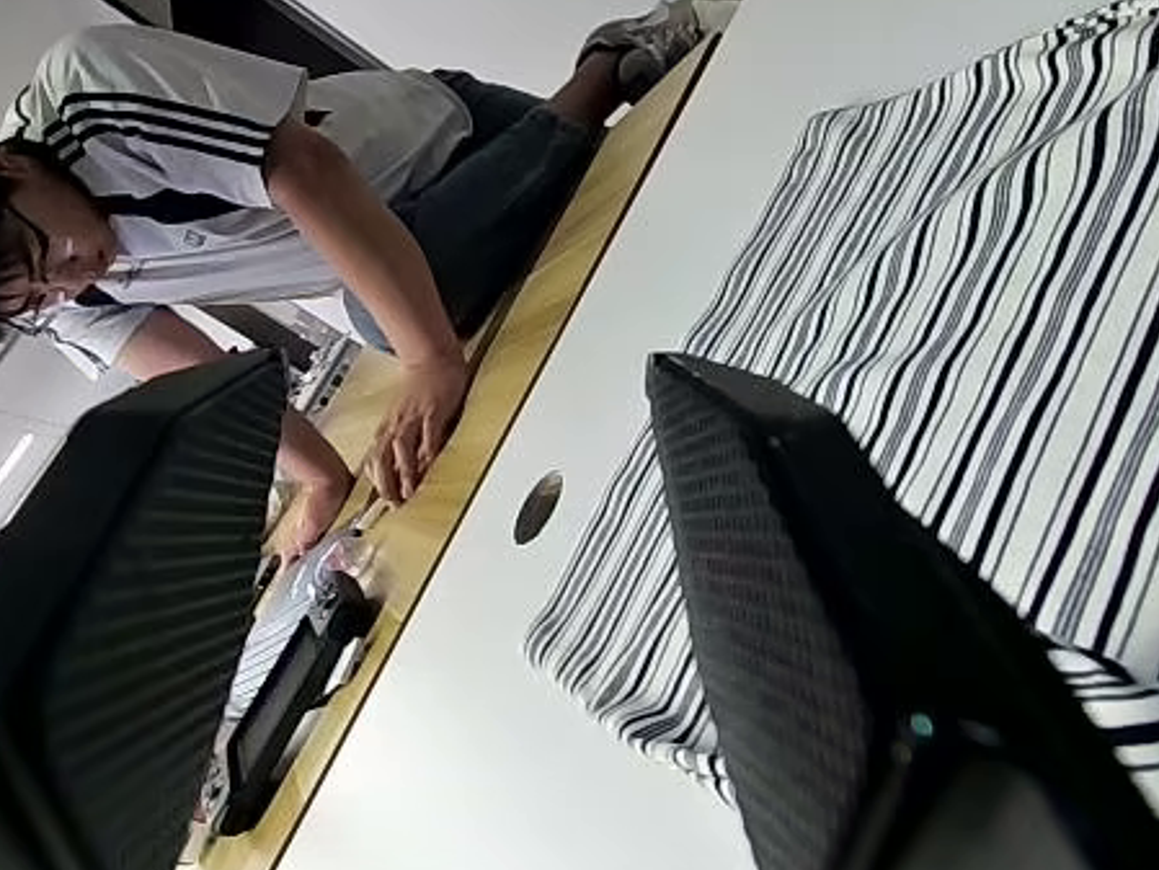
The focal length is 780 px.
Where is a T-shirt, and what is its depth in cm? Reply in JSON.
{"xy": [158, 117], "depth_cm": 86.3}
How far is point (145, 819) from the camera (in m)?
0.066
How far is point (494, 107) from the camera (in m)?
1.153
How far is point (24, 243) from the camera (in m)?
0.843
